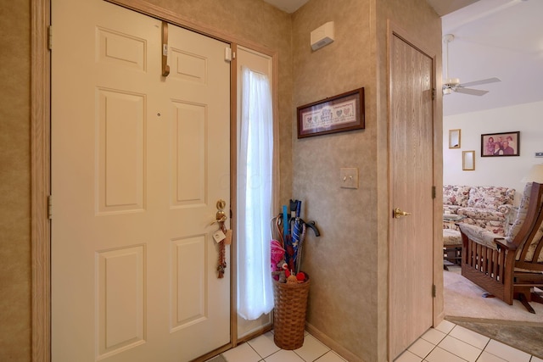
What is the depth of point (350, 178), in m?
1.599
